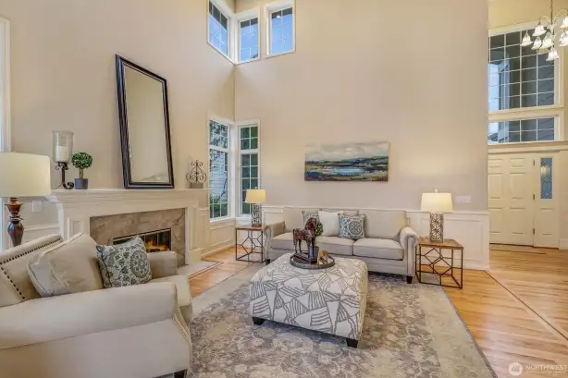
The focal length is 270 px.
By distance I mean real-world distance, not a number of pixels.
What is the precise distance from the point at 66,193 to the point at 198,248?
7.57 ft

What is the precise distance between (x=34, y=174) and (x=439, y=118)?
500 cm

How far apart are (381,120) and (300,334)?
371 centimetres

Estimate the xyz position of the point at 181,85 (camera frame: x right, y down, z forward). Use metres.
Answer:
(-1.65, -1.67, 4.38)

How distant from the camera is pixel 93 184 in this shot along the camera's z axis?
3102mm

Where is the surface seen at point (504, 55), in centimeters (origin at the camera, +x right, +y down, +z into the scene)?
(468, -282, 583)

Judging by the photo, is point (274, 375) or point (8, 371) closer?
point (8, 371)

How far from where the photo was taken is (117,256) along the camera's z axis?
1873 millimetres

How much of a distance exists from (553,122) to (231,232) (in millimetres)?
6817

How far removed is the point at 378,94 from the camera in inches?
185

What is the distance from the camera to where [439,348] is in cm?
211

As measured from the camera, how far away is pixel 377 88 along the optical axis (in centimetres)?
470

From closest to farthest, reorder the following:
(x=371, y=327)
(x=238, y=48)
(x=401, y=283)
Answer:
(x=371, y=327), (x=401, y=283), (x=238, y=48)

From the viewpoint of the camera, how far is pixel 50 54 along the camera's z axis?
107 inches

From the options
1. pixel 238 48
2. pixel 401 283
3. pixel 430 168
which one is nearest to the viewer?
pixel 401 283

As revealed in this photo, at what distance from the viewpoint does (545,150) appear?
5385 mm

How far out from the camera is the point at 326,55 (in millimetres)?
5028

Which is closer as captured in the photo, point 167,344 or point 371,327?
point 167,344

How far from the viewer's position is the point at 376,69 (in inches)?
185

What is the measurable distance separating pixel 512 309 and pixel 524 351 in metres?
0.90

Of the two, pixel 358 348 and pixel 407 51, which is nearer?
pixel 358 348

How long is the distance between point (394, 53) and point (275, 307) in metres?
4.46

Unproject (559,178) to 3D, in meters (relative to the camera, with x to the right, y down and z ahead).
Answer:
(5.31, -0.20, 5.32)
